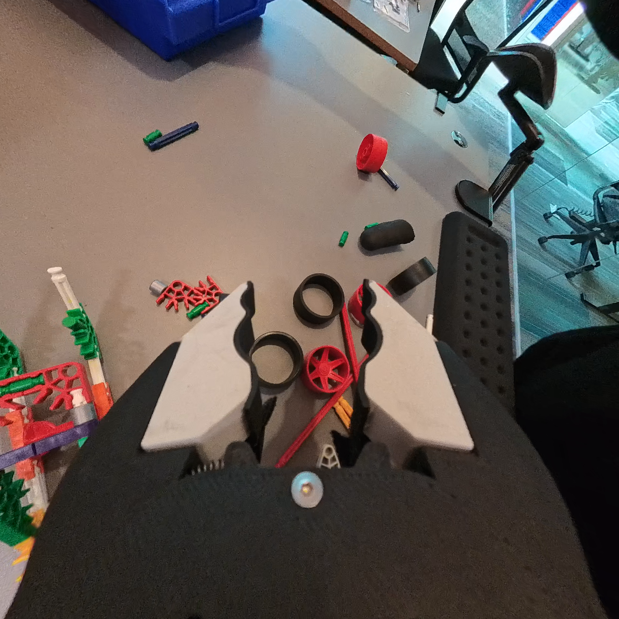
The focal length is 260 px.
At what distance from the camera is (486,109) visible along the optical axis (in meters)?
2.757

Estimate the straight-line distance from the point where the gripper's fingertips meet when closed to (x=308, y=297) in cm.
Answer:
9.1

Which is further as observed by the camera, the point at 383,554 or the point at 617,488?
the point at 617,488

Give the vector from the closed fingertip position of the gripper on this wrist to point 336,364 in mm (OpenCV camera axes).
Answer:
(22, 62, 69)

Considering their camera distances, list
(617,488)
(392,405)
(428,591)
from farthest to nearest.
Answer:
(617,488) → (392,405) → (428,591)

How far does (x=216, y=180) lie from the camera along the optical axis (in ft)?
0.811

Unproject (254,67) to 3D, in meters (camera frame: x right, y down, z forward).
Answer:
(-0.066, -0.292, 0.313)

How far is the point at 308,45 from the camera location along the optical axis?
36.4 centimetres

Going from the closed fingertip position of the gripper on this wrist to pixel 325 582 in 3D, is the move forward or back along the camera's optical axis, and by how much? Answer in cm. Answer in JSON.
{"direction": "back", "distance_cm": 11.3}

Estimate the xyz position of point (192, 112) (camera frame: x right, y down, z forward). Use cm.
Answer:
(-11.8, -19.9, 26.2)

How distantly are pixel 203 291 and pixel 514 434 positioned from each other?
7.96 inches

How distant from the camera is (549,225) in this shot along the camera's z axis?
248.3 cm

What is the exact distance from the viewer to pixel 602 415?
0.200 m

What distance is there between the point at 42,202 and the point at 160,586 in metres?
0.260

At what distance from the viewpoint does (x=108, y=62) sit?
0.246m

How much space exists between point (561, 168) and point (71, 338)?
14.670 feet

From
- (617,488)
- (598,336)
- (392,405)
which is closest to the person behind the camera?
(392,405)

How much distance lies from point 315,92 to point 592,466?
1.540ft

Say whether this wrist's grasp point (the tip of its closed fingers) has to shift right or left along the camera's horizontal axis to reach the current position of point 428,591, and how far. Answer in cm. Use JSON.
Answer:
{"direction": "right", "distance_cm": 1.7}

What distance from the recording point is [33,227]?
0.184 metres

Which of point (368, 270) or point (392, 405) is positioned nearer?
point (392, 405)

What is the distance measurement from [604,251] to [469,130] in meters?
3.334

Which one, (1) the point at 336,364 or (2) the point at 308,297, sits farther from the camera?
(2) the point at 308,297

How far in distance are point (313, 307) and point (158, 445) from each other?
0.188 m

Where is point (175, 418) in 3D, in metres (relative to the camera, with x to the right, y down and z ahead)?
(-0.034, 0.028, 0.066)

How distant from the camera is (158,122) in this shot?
0.804 feet

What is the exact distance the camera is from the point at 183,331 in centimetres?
19.7
